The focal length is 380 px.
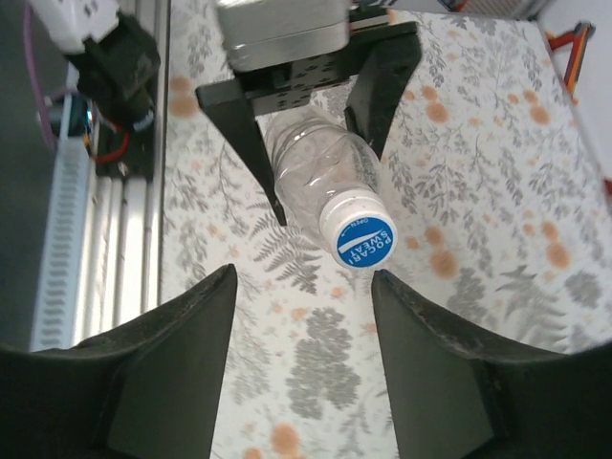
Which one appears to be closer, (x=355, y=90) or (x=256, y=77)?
(x=256, y=77)

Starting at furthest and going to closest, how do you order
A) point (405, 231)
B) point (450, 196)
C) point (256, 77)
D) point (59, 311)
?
point (450, 196) → point (405, 231) → point (59, 311) → point (256, 77)

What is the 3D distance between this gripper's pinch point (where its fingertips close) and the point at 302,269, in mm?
345

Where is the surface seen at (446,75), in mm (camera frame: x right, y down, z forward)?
(244, -271, 661)

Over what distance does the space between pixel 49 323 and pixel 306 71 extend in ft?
1.356

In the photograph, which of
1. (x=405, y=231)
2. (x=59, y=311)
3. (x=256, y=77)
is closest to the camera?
(x=256, y=77)

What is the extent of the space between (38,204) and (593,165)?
856 mm

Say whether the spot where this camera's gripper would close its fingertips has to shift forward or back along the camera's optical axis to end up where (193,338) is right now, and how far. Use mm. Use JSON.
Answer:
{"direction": "back", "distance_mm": 54}

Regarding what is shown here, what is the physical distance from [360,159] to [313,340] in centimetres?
32.2

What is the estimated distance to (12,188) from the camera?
18.21 inches

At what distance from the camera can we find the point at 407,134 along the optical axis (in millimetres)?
600

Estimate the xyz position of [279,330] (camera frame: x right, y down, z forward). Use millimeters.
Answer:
(-34, 125, 460)

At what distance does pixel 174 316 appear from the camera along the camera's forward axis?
93mm

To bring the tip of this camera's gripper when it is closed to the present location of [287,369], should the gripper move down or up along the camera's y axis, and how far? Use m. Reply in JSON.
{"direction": "down", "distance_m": 0.149}

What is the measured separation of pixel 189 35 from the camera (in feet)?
1.938

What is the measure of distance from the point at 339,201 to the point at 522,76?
28.05 inches

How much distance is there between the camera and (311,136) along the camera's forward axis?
0.657 feet

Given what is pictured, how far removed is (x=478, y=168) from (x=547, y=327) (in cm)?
25.6

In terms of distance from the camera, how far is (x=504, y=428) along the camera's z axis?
0.057m

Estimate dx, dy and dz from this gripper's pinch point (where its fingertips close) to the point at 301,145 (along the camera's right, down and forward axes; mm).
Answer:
(-2, -62, 49)

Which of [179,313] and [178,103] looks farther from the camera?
[178,103]

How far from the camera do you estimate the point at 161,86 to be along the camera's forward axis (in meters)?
0.547

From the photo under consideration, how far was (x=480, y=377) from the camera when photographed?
0.057m

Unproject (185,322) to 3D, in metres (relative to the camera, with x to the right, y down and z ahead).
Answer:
(-0.029, 0.023, 0.090)

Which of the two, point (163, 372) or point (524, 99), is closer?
point (163, 372)

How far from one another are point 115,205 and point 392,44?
1.383 ft

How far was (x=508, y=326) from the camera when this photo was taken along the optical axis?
516 millimetres
